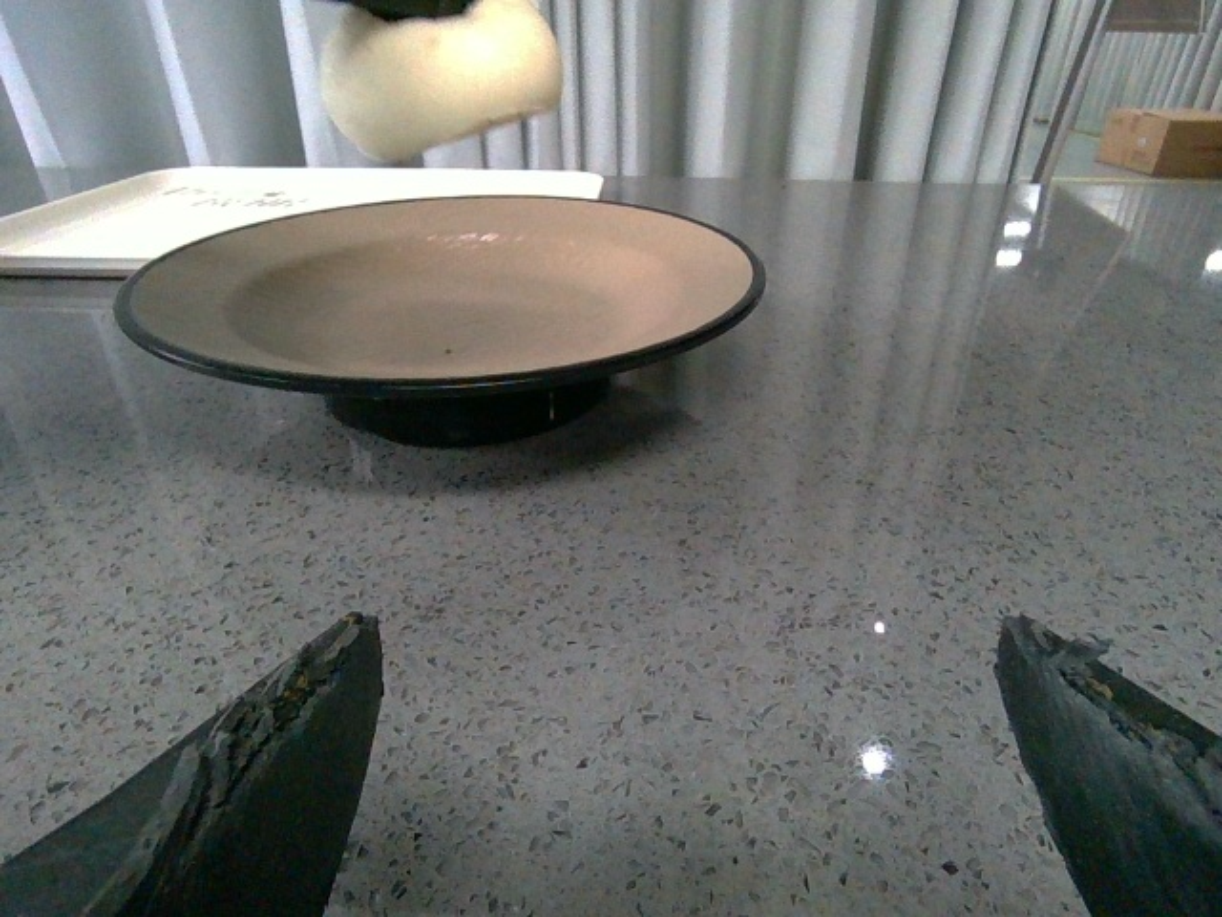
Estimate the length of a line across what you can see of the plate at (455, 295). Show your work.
Actual span ≈ 20.7 cm
Opposite edges: (117, 316), (763, 279)
Apparent span = sqrt((763 - 117)^2 + (316 - 279)^2) = 647 px
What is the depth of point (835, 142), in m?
0.665
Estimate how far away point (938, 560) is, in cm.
20.5
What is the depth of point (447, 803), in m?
0.140
